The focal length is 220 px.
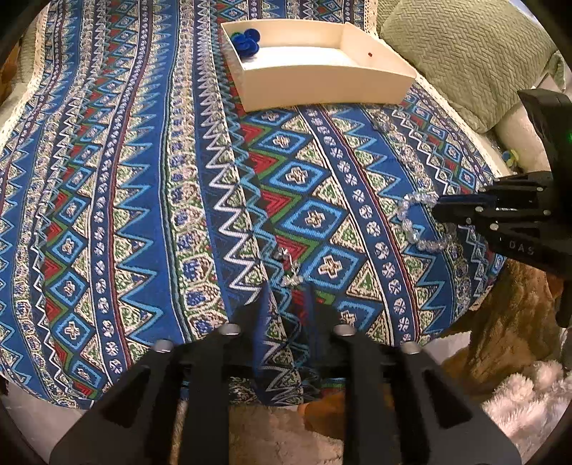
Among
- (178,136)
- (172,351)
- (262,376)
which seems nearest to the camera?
(172,351)

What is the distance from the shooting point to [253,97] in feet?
0.551

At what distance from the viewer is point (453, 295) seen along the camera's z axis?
14.5cm

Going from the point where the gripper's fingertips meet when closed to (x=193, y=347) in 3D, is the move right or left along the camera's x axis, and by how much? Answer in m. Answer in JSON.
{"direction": "left", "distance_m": 0.035}

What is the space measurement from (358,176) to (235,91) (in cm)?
15.7

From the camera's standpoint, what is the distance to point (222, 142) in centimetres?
16.6

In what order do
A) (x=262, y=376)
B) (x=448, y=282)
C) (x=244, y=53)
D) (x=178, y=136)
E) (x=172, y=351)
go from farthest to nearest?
(x=244, y=53) > (x=178, y=136) > (x=448, y=282) > (x=262, y=376) > (x=172, y=351)

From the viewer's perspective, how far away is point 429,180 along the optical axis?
179mm

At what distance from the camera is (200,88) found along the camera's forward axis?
19.5 cm

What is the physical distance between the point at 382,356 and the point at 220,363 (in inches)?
2.25

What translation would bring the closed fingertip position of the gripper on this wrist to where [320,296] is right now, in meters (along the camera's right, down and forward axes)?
(0.022, 0.004, 0.003)

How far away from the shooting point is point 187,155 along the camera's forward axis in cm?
16.0

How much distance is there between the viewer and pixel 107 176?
146 millimetres

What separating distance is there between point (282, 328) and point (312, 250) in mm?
53

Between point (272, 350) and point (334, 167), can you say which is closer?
point (272, 350)

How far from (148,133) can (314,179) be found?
0.164 m

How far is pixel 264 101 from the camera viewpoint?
0.176 metres

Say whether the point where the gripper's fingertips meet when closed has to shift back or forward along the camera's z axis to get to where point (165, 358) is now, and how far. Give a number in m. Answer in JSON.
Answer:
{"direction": "back", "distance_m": 0.071}

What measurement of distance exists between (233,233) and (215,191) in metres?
0.035

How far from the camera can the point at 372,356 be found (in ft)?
0.207

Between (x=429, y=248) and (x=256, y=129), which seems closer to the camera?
(x=429, y=248)

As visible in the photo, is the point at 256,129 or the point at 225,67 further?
the point at 225,67

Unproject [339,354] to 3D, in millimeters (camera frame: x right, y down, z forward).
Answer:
(20, 44, 70)

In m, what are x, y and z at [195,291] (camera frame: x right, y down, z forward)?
(-0.056, 0.036, 0.125)

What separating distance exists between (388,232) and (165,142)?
20.1 centimetres

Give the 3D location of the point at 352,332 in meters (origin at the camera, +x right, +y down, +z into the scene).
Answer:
(0.026, 0.038, 0.077)

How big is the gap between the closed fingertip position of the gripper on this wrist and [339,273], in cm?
3.8
